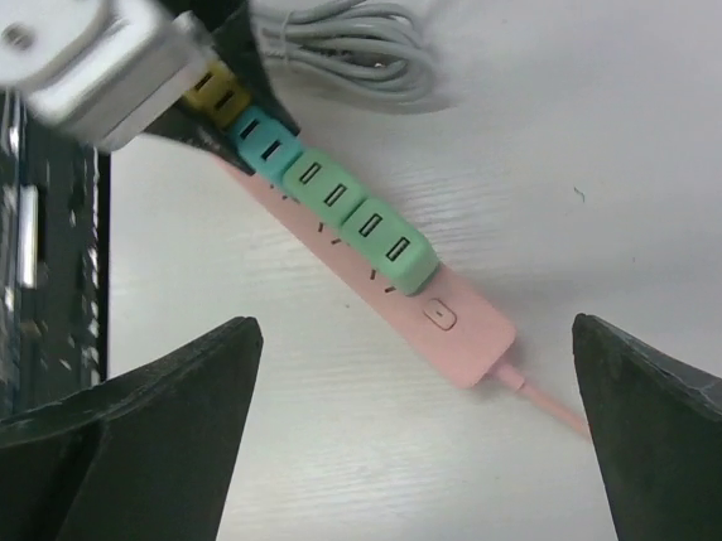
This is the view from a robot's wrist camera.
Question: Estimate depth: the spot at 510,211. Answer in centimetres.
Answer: 31.7 centimetres.

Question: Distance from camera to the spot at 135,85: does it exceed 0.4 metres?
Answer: No.

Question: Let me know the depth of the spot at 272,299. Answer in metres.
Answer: 0.346 metres.

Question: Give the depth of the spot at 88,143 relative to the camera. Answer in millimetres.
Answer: 157 millimetres.

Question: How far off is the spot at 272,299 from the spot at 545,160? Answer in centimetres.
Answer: 18.7 centimetres.

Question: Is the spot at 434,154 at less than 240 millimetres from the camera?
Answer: No.

